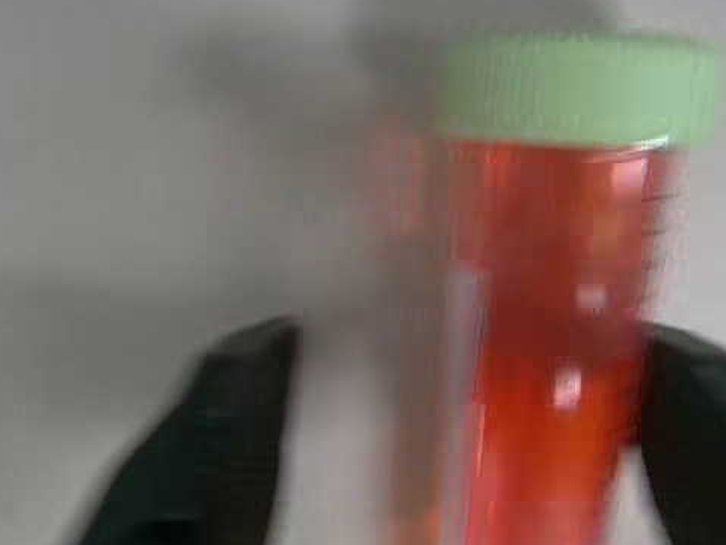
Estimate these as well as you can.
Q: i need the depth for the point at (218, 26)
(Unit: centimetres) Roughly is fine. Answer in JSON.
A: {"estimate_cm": 9}
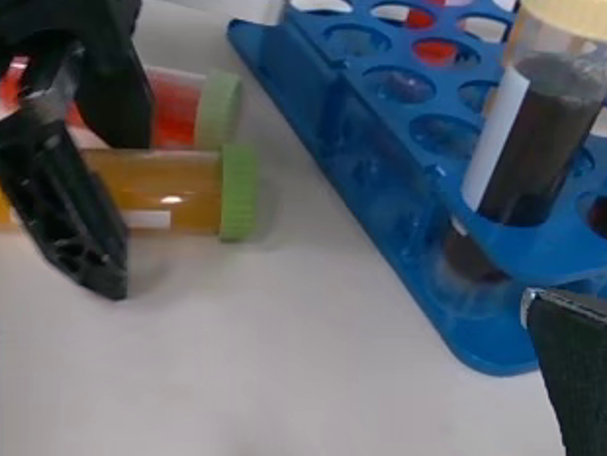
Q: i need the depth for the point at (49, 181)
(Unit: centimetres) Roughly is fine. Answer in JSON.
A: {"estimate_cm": 20}
